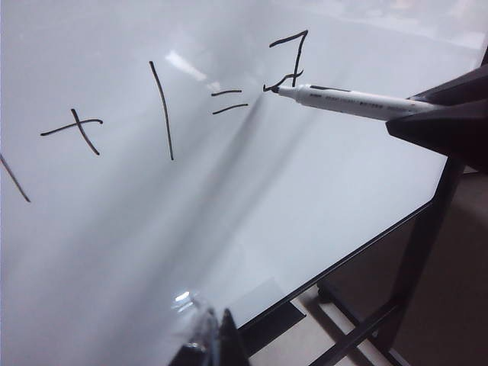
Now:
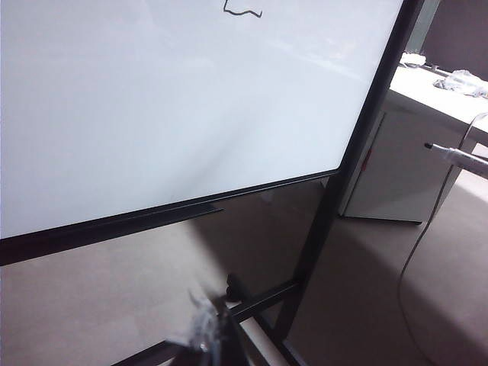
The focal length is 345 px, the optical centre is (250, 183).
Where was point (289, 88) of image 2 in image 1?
[361, 165]
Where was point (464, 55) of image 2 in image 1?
out of view
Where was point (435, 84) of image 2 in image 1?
out of view
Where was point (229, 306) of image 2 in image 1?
[324, 309]
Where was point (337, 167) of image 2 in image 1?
[433, 195]
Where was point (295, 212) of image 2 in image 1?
hidden
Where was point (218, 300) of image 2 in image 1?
[312, 303]
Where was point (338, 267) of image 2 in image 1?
[438, 242]
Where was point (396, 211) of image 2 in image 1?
out of view
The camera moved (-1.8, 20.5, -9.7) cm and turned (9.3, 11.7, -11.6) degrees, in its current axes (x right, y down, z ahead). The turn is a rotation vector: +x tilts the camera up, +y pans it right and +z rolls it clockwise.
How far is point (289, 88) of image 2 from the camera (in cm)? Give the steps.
Same point in image 1: (361, 165)
Lens distortion: small
With the camera's turn undone = (361, 165) rotated by (-9.3, -11.7, 11.6) degrees = (284, 236)
Parallax in y = 236 - 88 = 148 px
Pixels from centre = 236 - 183 = 53 px
Depth = (focal length × move down - pixels from centre × move ahead) / parallax = (345 × 20.5 - 53 × (-9.7)) / 148 = (7072.5 - (-514.1)) / 148 = 7586.6 / 148 = 51.3 cm
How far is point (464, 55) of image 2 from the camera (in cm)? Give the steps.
Same point in image 1: out of view, so can't triangulate
Depth ≈ 154.3 cm
